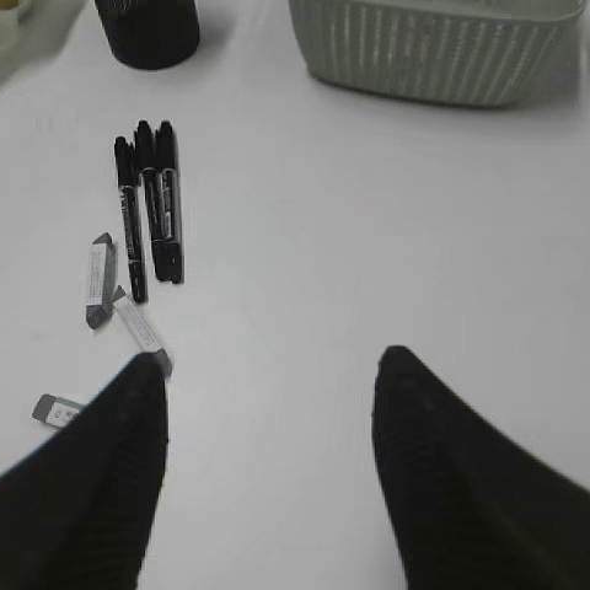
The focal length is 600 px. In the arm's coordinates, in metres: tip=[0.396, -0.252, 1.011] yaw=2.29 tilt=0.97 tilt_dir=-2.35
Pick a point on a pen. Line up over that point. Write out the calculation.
Pen: pixel (123, 156)
Going straight down, the gripper lands at: (308, 541)
Offset right in the image ~ -0.118 m
Offset up in the image ~ 0.251 m
Image right, in the arm's axes = (cos(yaw), sin(yaw)) = (cos(2.29), sin(2.29)) = (-0.659, 0.752)
Image up, in the arm's axes = (-sin(yaw), cos(yaw)) = (-0.752, -0.659)
Move = offset right * image right + offset up * image up = -0.118 * (-0.659, 0.752) + 0.251 * (-0.752, -0.659) = (-0.111, -0.254) m
Target = tip + move = (0.396, -0.252) + (-0.111, -0.254) = (0.285, -0.506) m
Distance to move = sqrt((-0.111)**2 + (-0.254)**2) = 0.277 m
Lined up to begin with (within 0.02 m)? 0.277 >= 0.02, so no
